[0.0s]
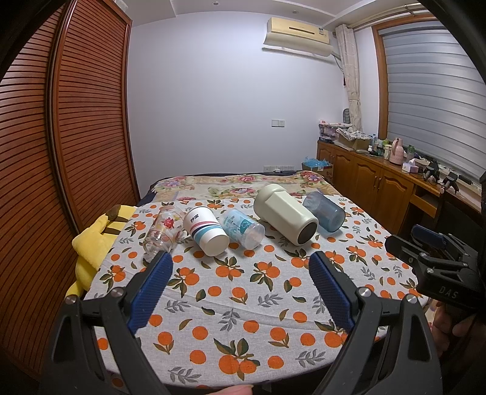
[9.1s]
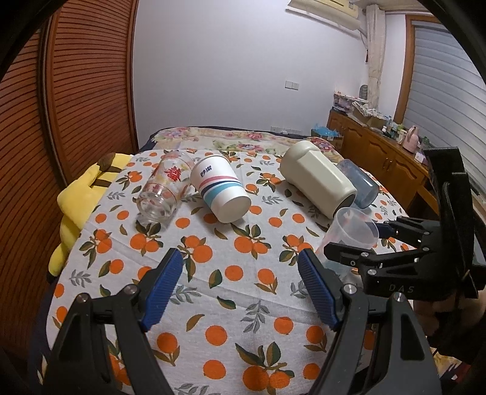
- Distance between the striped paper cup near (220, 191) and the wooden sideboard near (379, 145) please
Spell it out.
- one thousand seven hundred forty-one millimetres
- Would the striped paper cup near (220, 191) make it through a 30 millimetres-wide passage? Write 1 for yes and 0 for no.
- 0
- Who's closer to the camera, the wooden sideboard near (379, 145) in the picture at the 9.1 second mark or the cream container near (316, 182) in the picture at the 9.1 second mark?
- the cream container
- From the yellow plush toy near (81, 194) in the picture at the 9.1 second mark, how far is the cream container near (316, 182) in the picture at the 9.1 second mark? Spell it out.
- five hundred forty-four millimetres
